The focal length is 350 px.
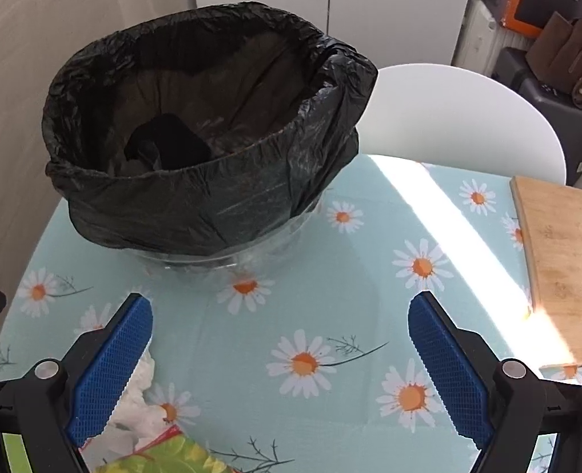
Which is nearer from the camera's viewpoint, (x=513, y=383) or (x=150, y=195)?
(x=513, y=383)

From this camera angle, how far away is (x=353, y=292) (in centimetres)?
34.0

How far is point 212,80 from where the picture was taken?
365 mm

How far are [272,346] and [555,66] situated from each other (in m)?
0.966

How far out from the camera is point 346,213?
0.388 m

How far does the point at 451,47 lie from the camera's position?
108.6 cm

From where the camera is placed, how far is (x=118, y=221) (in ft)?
0.645

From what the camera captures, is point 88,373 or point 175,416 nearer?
point 88,373

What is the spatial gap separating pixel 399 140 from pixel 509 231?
7.84 inches

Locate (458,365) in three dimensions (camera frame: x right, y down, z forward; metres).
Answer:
(0.043, 0.034, 0.080)

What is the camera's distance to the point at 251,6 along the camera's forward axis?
28.5 cm

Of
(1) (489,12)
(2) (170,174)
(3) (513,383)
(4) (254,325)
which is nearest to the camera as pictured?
(3) (513,383)

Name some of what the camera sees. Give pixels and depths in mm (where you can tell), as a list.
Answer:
- wooden cutting board (578, 269)
- white chair (459, 125): 447 mm

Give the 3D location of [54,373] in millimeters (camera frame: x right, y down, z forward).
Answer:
(-57, 35, 67)

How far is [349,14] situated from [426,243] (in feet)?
3.446

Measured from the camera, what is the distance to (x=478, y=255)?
0.359m

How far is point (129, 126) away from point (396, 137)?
35.1 cm

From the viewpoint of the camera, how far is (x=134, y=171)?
363 mm
